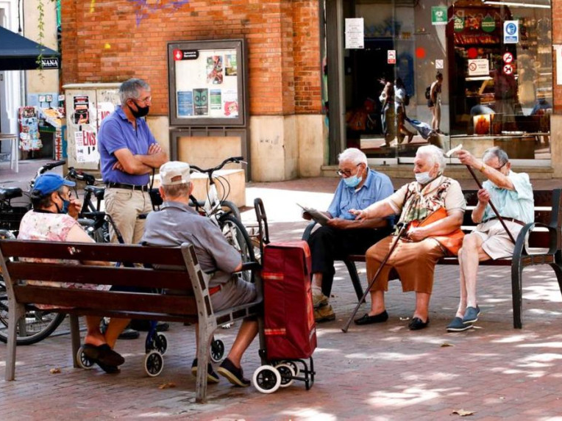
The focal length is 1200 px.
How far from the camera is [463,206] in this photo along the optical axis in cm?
877

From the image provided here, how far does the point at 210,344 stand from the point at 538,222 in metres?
3.25

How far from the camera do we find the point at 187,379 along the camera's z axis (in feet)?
23.8

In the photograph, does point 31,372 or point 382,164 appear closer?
point 31,372

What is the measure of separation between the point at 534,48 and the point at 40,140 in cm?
1438

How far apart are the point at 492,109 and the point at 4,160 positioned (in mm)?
13509

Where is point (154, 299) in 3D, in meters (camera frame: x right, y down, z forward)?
(-0.73, 0.51, 6.93)

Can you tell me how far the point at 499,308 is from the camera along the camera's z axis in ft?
29.9

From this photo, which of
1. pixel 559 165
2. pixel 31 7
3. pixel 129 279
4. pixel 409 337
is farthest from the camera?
pixel 31 7

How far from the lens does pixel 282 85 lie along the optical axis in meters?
19.6

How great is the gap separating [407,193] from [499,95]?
421 inches

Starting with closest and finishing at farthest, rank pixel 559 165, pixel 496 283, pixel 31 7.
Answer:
pixel 496 283
pixel 559 165
pixel 31 7

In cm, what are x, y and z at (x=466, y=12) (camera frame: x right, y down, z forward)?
(300, -322, 1940)

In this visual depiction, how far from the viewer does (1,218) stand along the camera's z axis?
9378 millimetres

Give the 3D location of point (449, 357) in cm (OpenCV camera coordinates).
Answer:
(106, 93, 753)

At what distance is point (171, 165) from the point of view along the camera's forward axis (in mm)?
7059

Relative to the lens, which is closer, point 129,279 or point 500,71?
point 129,279

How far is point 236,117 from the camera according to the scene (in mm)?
19713

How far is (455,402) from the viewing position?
20.9 feet

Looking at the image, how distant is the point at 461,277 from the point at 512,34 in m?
11.1

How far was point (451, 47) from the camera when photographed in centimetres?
1970

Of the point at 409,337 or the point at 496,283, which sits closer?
the point at 409,337

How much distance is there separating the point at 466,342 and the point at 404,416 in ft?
6.34
